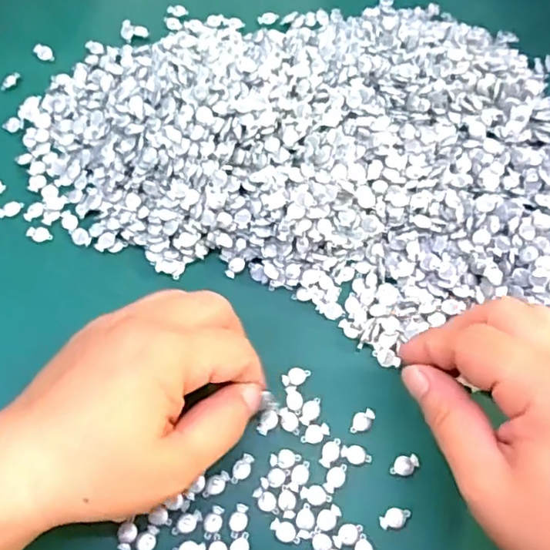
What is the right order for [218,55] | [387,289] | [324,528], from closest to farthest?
[324,528] < [387,289] < [218,55]

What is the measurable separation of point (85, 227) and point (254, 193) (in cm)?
9.7

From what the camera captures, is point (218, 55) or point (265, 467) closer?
point (265, 467)

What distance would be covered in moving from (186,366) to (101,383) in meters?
0.031

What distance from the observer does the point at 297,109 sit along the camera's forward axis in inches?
12.37

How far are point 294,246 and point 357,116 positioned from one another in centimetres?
8.2

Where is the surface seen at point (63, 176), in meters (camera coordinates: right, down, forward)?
(-0.122, -0.057, 0.326)

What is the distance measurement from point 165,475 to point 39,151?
8.53 inches

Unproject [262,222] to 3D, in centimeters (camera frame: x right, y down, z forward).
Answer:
(-0.7, -2.8, 30.3)

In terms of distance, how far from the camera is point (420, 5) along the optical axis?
38.2 centimetres

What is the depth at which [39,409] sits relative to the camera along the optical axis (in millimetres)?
209

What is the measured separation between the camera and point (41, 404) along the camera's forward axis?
0.210m

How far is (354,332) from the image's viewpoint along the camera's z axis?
0.961 ft

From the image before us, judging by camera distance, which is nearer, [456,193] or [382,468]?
[382,468]

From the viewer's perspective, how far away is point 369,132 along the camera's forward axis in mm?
312

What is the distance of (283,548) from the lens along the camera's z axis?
0.833ft

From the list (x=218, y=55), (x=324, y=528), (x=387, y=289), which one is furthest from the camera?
(x=218, y=55)

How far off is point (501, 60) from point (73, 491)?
1.069 feet

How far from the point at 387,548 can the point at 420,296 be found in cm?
12.2

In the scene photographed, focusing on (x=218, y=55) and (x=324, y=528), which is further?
(x=218, y=55)

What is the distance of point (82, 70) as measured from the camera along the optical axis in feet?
1.166

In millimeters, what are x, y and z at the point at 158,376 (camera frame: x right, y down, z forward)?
(-42, 36, 204)

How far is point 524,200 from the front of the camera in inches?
11.64
